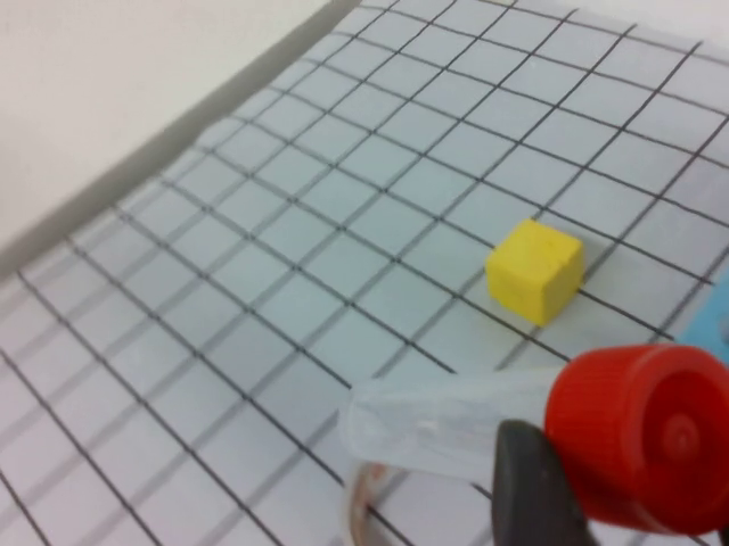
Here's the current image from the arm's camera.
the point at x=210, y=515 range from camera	34 cm.
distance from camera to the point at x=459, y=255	39 cm.
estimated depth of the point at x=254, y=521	33 cm.
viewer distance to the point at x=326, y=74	51 cm.
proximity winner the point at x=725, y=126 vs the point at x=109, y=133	The point at x=725, y=126.
